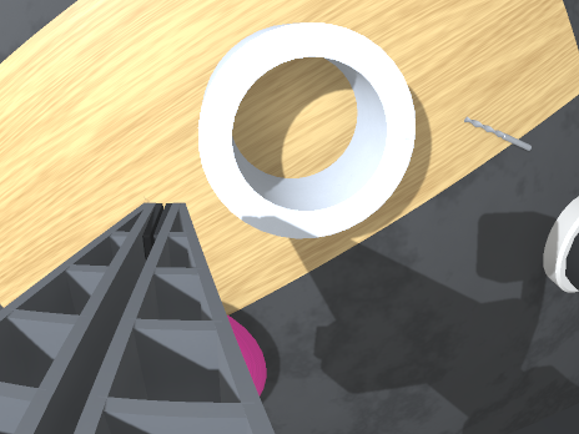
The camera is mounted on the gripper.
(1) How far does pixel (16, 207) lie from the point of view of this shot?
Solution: around 0.24 m
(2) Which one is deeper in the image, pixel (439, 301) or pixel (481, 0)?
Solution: pixel (439, 301)
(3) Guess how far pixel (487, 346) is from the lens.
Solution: around 0.36 m
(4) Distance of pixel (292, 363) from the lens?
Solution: around 0.33 m
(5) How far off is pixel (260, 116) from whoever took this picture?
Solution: around 0.24 m
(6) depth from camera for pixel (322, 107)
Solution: around 0.24 m
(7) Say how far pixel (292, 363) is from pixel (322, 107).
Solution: around 0.20 m
